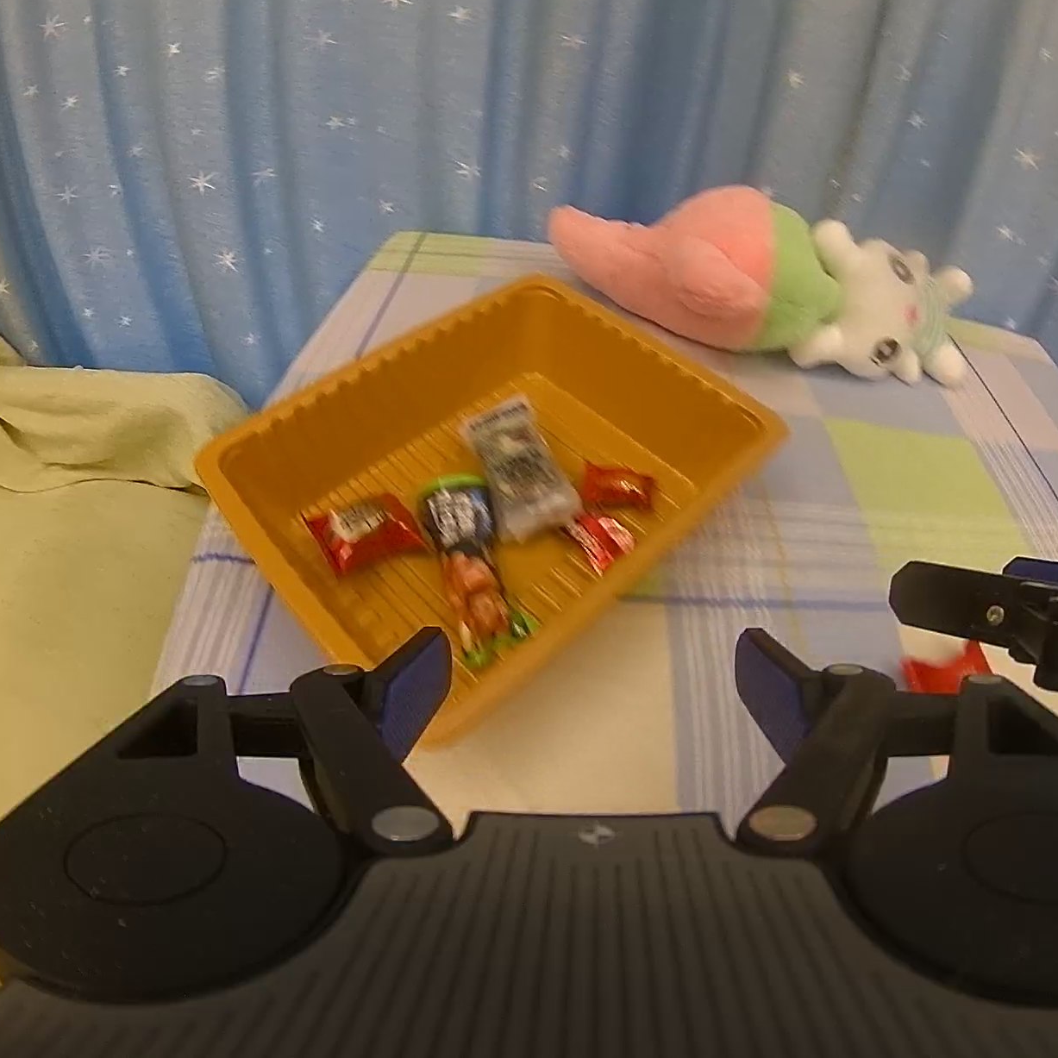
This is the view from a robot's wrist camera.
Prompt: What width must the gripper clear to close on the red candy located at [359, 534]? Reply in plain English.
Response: That'd be about 3.3cm.

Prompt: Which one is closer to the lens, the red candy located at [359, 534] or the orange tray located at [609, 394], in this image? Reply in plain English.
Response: The red candy is closer.

